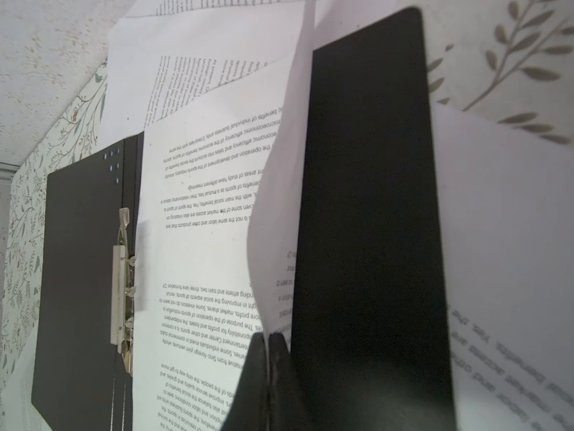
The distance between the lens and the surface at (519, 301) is 3 in.
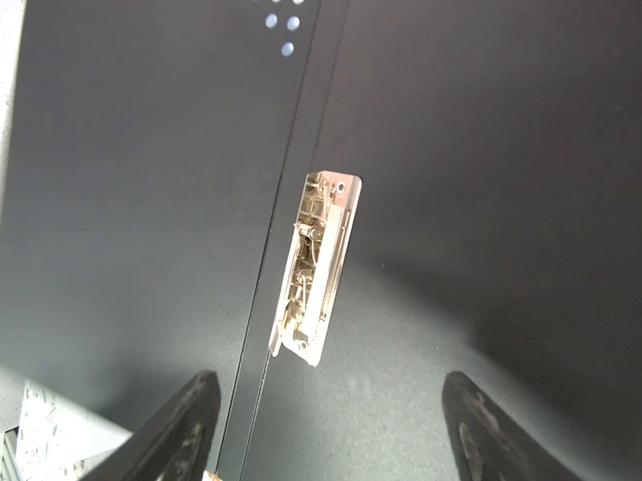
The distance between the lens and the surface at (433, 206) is 5 in.
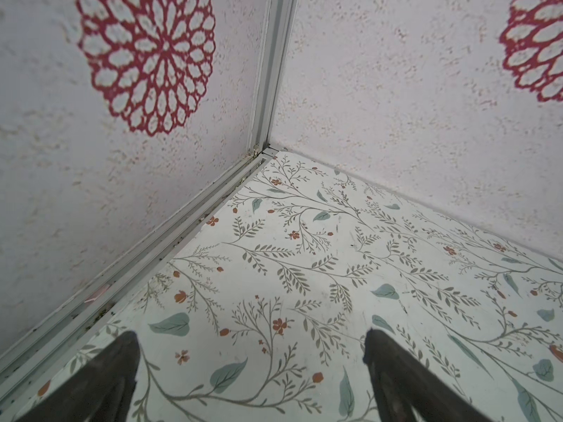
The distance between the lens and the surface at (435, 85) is 15 in.
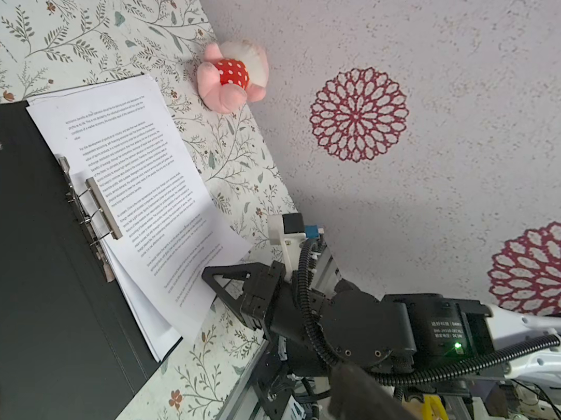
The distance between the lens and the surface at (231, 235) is 22 in.
